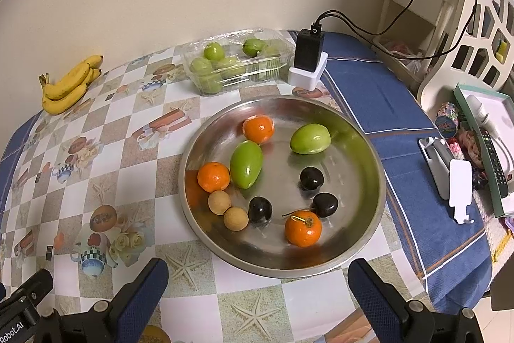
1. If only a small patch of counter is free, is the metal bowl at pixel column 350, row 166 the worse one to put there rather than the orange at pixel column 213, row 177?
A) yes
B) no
A
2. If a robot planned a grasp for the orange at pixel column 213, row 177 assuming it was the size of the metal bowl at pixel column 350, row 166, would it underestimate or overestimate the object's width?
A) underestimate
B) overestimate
B
